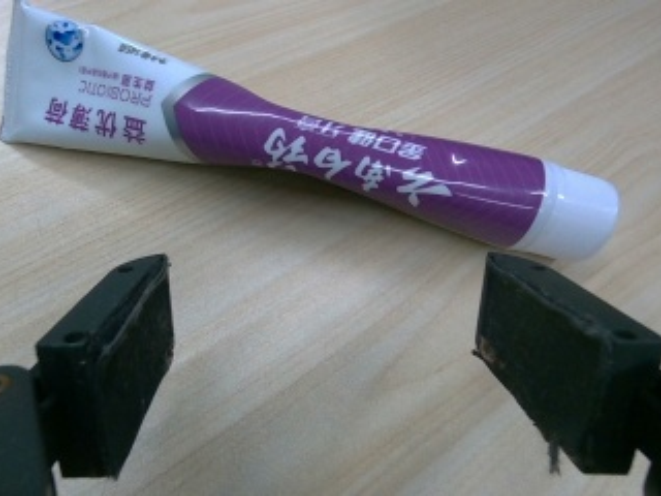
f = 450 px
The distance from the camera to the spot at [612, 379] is 66 millimetres.
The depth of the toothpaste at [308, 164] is 131 millimetres.
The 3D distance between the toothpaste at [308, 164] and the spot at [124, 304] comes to 74 millimetres.
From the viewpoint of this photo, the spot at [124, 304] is 72 millimetres away.
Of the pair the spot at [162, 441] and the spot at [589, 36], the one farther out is the spot at [589, 36].
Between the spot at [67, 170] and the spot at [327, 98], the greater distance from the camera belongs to the spot at [327, 98].
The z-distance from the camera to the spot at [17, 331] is 115 millimetres.
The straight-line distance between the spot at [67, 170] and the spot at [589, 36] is 250 millimetres.
